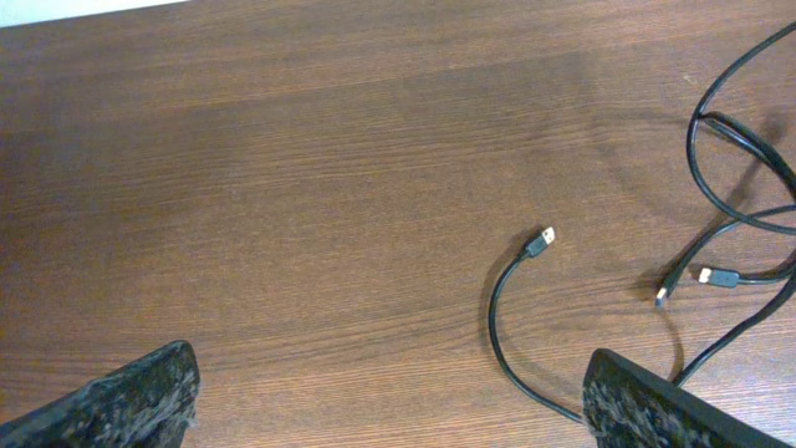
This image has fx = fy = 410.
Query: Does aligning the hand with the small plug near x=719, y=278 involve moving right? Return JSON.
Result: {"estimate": true}
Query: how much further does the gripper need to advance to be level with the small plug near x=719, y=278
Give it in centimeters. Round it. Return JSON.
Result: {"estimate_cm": 22}
